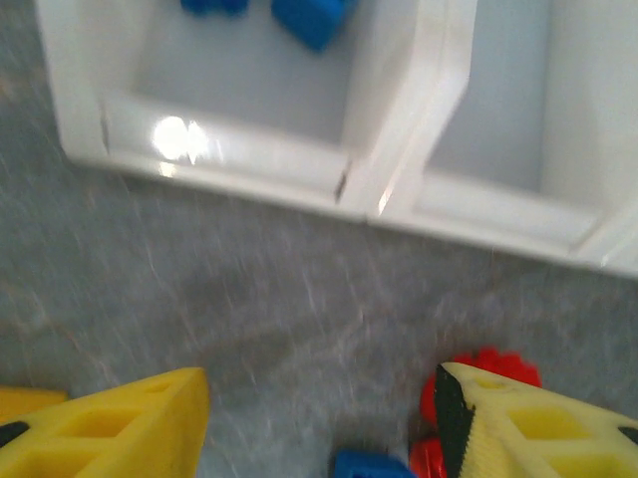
forward gap from the jaw tips along the gripper's pointing direction to the blue lego seen at (313, 20) (cm) = 14
alignment offset from the tool axis to the blue lego seen at (313, 20) (cm; use signs: + is right and down) = +0, -9
